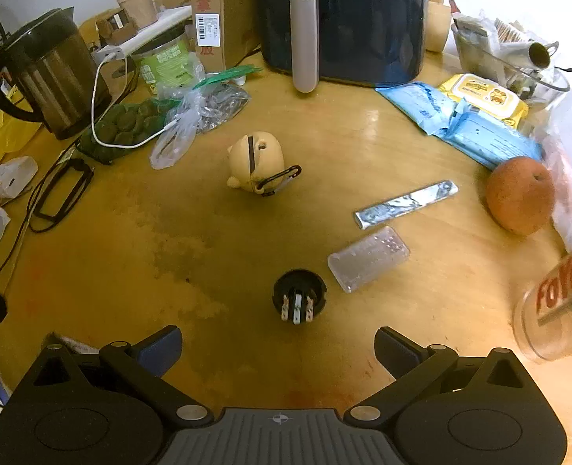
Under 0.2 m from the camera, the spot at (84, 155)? No.
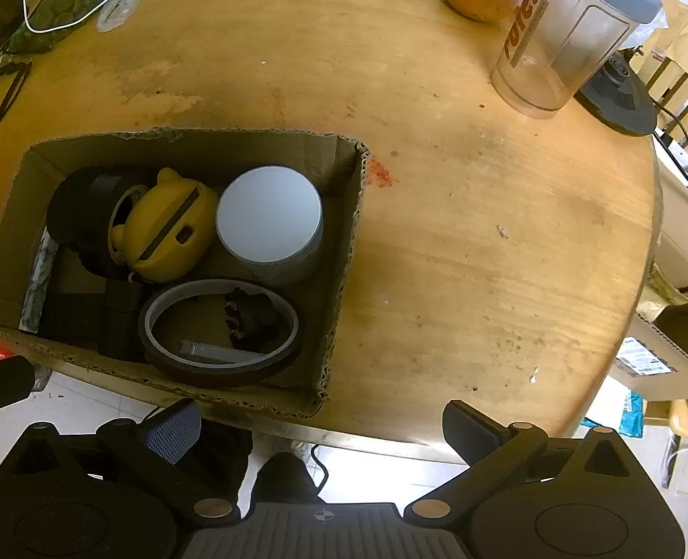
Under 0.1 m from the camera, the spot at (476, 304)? No.
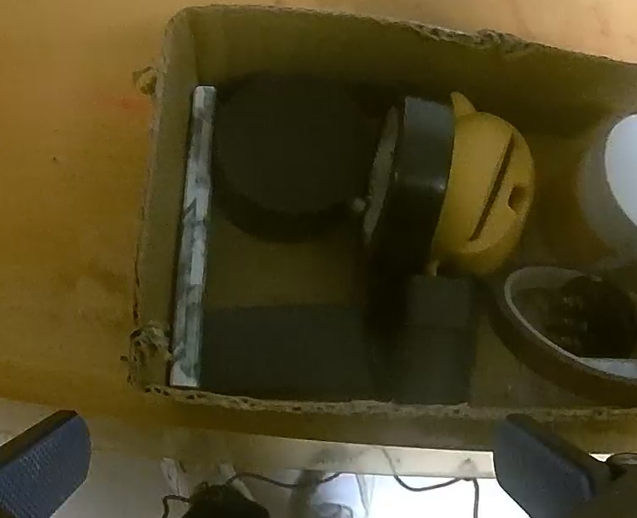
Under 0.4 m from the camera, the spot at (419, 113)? Yes.
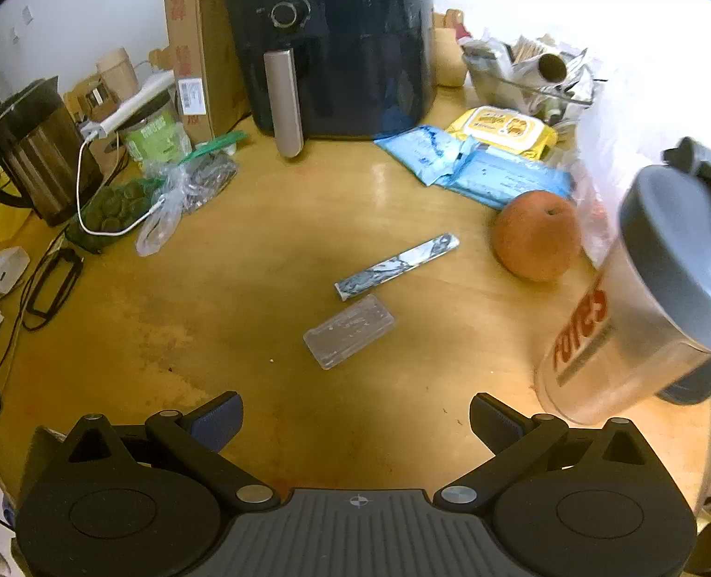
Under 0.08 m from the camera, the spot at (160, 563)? Yes.
